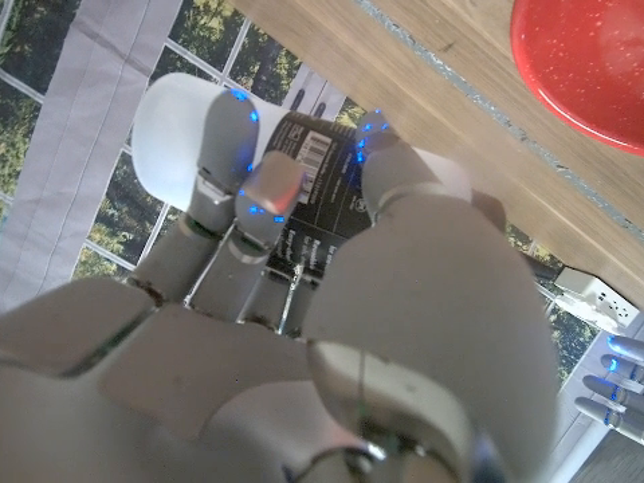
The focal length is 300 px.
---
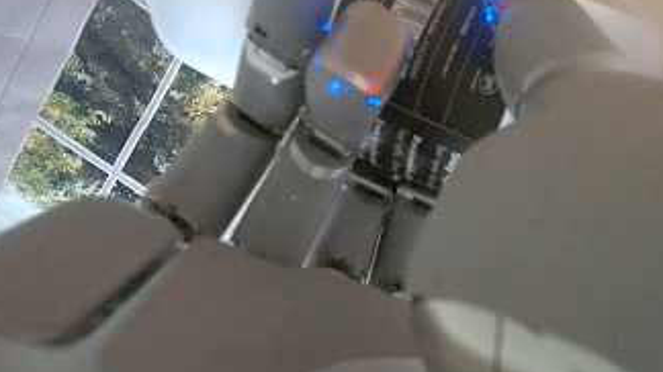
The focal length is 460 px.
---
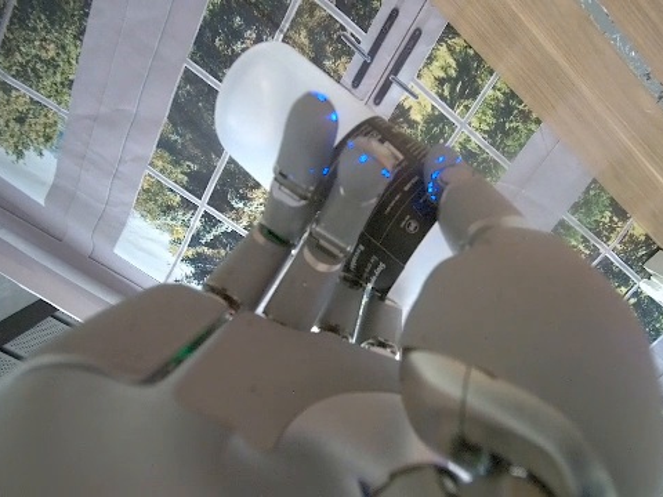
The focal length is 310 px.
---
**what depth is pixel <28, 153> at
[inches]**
26 inches.

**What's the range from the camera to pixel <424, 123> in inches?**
21 inches.

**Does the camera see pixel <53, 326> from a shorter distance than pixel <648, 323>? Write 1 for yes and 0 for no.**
0

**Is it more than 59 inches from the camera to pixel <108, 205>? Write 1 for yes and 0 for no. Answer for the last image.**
0

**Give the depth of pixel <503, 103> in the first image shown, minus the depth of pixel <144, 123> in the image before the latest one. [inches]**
-12 inches.

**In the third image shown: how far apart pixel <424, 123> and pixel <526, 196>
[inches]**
9 inches.

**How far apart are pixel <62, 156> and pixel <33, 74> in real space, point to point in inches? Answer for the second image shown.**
4 inches.

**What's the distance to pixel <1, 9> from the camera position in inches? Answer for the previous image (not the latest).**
24 inches.

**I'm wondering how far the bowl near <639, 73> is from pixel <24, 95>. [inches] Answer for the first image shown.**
33 inches.

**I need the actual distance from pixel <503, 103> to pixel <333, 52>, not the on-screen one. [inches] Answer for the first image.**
10 inches.

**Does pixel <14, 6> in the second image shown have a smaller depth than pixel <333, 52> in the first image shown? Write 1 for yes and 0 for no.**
0

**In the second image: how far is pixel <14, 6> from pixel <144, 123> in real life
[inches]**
8 inches.

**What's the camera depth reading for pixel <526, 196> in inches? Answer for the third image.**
22 inches.

